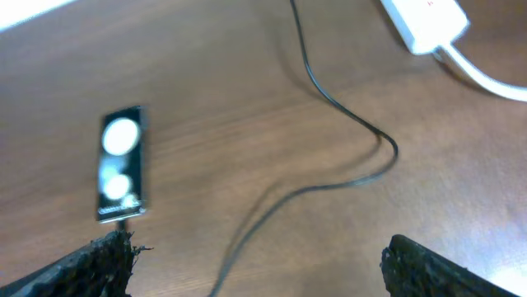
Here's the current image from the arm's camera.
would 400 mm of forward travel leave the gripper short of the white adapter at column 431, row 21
No.
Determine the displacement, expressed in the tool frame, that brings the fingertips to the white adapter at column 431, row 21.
You'd move 20.2 cm to the right, 7.7 cm up and 28.1 cm forward.
